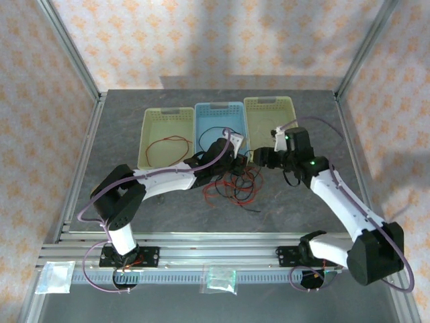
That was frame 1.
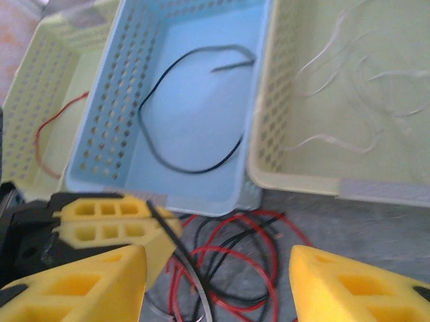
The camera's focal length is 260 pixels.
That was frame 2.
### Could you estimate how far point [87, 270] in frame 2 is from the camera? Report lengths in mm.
71 millimeters

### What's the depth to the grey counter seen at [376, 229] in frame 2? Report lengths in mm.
221 millimeters

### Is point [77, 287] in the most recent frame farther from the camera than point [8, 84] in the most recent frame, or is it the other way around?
point [8, 84] in the most recent frame

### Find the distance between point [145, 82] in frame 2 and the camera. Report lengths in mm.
381 millimeters

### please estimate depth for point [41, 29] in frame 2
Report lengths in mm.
446 millimeters

